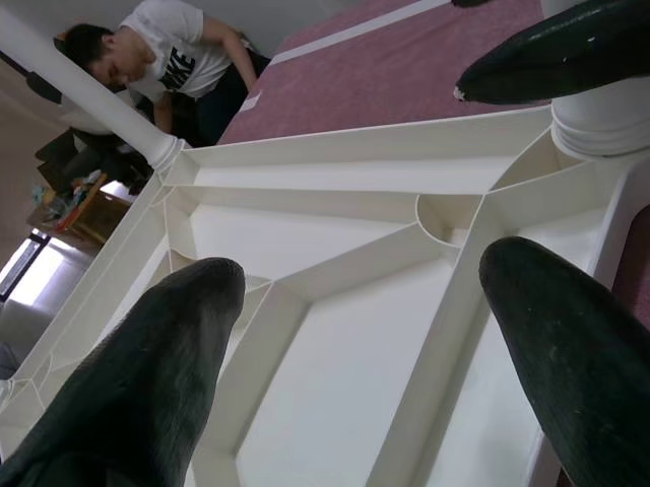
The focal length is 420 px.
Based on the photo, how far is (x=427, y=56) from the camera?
34.3 centimetres

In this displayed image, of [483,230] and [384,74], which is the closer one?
[483,230]

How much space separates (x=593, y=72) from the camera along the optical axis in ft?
0.391

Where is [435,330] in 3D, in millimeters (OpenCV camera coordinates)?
(40, 32, 152)

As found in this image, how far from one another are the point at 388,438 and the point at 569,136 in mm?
127

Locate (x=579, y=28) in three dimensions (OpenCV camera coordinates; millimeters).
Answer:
(71, -61, 116)

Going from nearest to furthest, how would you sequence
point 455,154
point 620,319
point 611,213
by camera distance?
1. point 620,319
2. point 611,213
3. point 455,154

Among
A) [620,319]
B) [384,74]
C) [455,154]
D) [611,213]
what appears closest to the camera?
[620,319]

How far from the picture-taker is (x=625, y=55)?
11.4cm

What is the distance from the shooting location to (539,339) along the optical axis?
7.7 centimetres

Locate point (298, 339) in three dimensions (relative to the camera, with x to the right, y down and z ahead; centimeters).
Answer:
(-1.6, 5.2, 22.3)

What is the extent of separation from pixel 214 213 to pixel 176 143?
4.27 inches

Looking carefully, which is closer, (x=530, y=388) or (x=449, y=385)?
(x=530, y=388)

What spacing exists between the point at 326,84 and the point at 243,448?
1.207 ft

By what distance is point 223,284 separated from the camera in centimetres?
9.1

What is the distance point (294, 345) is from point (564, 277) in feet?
0.553

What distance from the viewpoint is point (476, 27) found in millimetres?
320

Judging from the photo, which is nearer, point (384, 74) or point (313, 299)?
point (313, 299)

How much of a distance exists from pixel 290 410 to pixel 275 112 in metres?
0.388

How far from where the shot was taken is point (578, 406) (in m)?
0.066

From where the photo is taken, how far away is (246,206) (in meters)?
0.343

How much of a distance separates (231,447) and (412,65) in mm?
315

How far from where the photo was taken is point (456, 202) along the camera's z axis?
18.6 cm
